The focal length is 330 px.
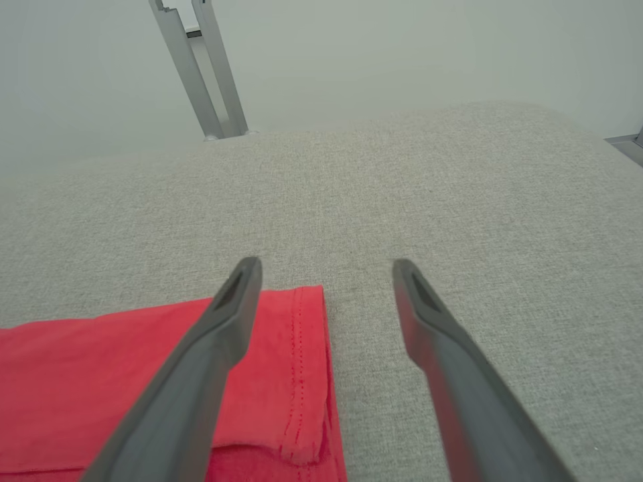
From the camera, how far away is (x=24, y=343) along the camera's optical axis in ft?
0.64

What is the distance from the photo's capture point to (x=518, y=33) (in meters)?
0.60

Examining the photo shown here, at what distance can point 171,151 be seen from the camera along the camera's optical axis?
390 mm

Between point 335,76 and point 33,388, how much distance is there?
62.5cm

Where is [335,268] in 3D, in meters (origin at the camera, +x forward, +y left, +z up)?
(0.222, -0.010, -0.019)

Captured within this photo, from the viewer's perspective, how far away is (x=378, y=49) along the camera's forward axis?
23.57 inches

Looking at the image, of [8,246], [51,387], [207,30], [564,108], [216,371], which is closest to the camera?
[216,371]

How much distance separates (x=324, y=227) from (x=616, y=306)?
18.4 cm

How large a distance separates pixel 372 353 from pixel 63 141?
2.611 ft

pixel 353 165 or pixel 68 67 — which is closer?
pixel 353 165

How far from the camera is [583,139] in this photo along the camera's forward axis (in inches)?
12.51

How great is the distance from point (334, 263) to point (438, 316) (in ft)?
0.47

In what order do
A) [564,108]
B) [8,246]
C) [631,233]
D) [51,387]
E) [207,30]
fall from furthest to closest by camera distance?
[564,108]
[207,30]
[8,246]
[631,233]
[51,387]

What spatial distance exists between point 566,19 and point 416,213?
64.0cm

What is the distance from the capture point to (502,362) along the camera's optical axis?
17.3 centimetres

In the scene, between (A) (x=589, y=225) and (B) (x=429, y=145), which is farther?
(B) (x=429, y=145)

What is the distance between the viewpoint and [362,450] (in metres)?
0.15

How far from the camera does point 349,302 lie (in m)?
0.20

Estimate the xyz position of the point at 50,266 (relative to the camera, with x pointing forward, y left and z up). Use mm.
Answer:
(255, 217, -20)

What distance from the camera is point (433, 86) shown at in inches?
25.76

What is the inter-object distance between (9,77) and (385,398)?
0.83 m

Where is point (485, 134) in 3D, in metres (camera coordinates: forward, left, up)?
(0.329, -0.164, 0.106)

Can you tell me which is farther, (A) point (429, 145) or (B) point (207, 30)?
(B) point (207, 30)
